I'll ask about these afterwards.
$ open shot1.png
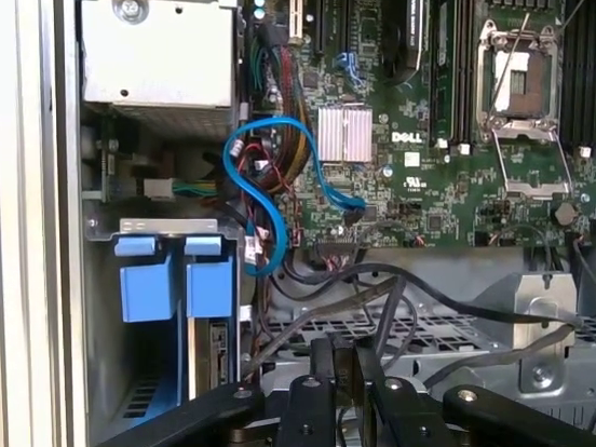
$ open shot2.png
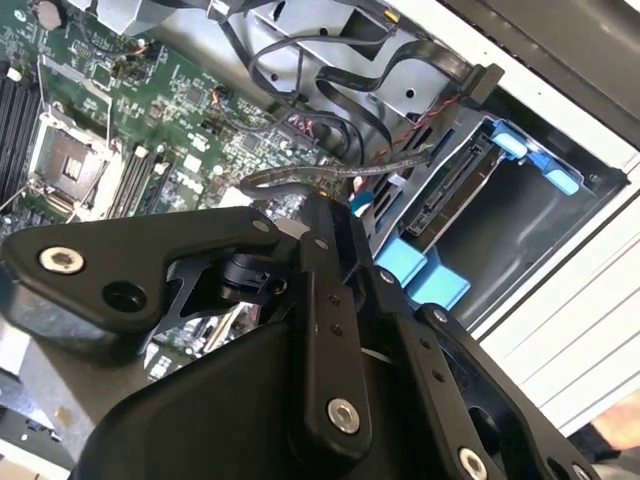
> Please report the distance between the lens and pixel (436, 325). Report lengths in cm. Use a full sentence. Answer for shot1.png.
Seen from the camera, pixel (436, 325) lies at a depth of 34.3 centimetres.
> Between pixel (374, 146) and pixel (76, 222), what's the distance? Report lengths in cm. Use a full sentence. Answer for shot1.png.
The real-world distance between pixel (374, 146) and pixel (76, 222) is approximately 23.5 centimetres.
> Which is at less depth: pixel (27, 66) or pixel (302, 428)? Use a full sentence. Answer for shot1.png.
In the depth comparison of pixel (27, 66) and pixel (302, 428), the closer one is pixel (302, 428).
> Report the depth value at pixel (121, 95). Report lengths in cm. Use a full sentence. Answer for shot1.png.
From the lens, pixel (121, 95) is about 18.3 centimetres away.
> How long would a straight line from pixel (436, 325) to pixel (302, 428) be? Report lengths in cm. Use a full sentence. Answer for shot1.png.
Going straight from pixel (436, 325) to pixel (302, 428) covers 27.8 centimetres.
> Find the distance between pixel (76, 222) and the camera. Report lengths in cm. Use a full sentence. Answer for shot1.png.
Pixel (76, 222) is at a depth of 18.5 centimetres.
